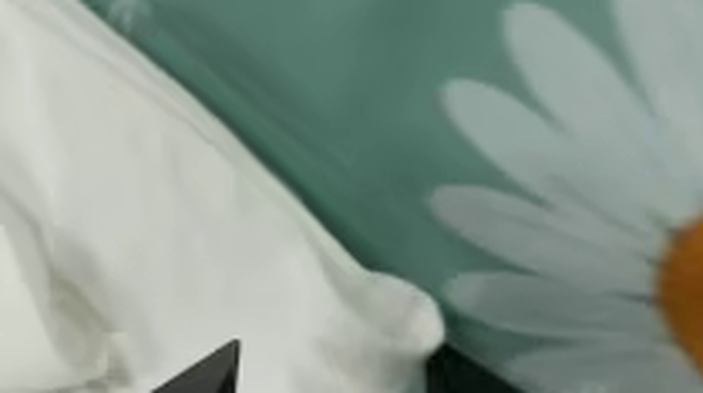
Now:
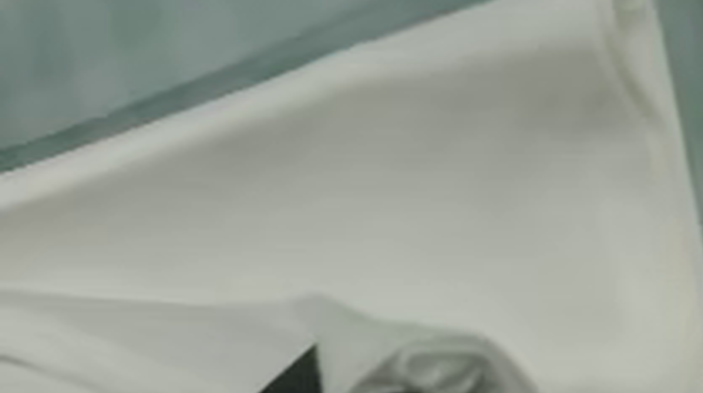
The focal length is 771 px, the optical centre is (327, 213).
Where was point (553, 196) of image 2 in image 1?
out of view
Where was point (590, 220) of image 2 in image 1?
out of view
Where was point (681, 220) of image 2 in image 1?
out of view
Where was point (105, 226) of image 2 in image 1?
out of view
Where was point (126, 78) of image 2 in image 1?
out of view
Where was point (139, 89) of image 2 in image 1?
out of view
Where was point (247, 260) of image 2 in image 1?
out of view
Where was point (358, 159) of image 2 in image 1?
out of view
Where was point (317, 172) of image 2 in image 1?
out of view
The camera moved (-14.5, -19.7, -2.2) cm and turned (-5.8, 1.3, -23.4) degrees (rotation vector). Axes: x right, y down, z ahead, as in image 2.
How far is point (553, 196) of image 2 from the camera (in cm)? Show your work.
In image 1: out of view, so can't triangulate
Depth ≈ 21.0 cm
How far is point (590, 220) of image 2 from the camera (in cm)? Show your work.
In image 1: out of view, so can't triangulate
Depth ≈ 20.5 cm
